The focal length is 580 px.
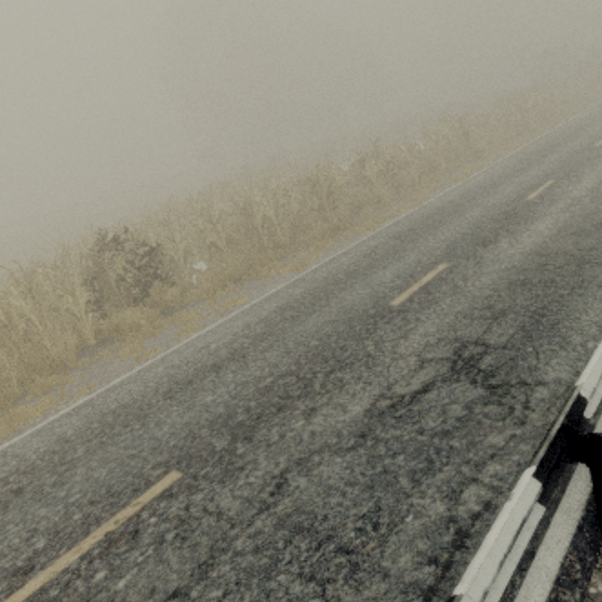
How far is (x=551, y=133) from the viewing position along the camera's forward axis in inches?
875

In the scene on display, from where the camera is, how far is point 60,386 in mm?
10740

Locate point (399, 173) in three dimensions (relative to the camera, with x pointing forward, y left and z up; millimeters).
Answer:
(21054, -3701, 4800)

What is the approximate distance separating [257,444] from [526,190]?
10.4 metres

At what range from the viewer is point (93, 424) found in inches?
320

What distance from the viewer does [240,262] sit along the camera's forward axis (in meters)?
14.6

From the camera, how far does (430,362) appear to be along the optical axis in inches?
267

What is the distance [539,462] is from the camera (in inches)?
145

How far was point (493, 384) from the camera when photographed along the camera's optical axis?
5985 millimetres

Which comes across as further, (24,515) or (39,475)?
(39,475)

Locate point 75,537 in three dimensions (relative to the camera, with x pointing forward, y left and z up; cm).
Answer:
(570, 199, -208)

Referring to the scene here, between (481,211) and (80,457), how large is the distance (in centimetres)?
951

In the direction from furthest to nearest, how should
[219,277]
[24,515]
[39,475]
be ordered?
[219,277] > [39,475] > [24,515]

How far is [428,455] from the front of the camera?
523 centimetres

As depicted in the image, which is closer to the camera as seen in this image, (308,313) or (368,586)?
(368,586)

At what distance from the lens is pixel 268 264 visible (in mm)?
14342

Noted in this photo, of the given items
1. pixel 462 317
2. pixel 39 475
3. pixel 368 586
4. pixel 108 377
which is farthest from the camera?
pixel 108 377

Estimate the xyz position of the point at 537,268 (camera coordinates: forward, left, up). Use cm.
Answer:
(860, -365, 52)

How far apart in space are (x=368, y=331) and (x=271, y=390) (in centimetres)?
166

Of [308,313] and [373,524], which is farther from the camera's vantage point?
[308,313]
